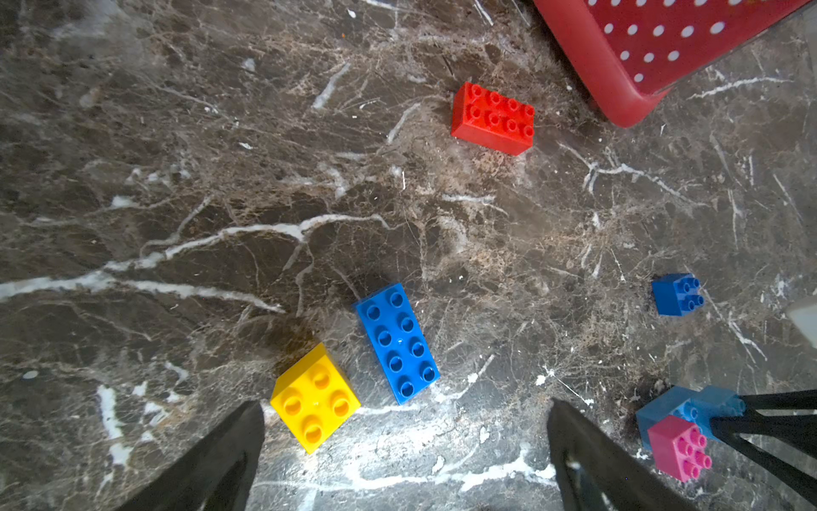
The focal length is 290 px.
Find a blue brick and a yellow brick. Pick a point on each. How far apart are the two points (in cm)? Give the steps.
Blue brick: pixel (384, 311), depth: about 17.6 cm
Yellow brick: pixel (313, 401), depth: about 14.0 cm
Difference across the image: about 4.7 cm
Depth difference = 17.6 - 14.0 = 3.6 cm
Total distance = sqrt(difference across the image^2 + depth difference^2) = sqrt(4.7^2 + 3.6^2) = 5.9 cm
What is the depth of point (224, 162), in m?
0.172
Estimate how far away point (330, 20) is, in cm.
20.2
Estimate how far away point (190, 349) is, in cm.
15.8
